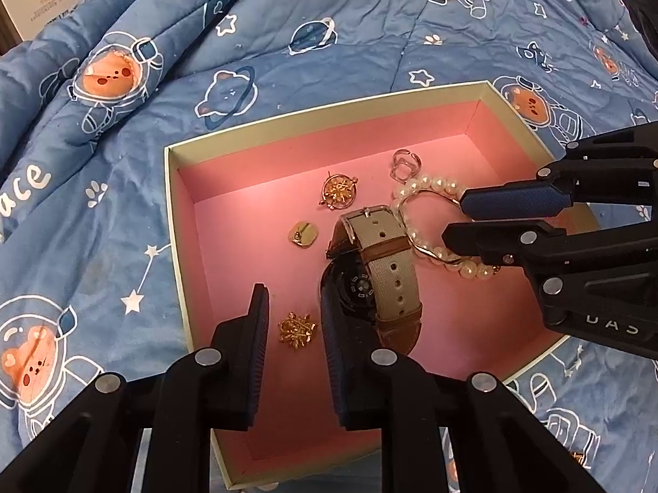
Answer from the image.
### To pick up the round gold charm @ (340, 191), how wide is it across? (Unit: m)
My estimate is 0.020 m.

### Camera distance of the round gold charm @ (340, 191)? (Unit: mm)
Around 183 mm.

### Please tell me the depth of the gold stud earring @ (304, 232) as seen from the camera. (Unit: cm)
17.6 cm from the camera.

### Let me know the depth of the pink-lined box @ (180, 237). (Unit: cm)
About 13.5 cm.

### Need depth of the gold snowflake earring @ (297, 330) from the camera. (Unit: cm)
The camera is 14.7 cm from the gold snowflake earring @ (297, 330).

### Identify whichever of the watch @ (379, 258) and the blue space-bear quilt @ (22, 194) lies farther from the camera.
the blue space-bear quilt

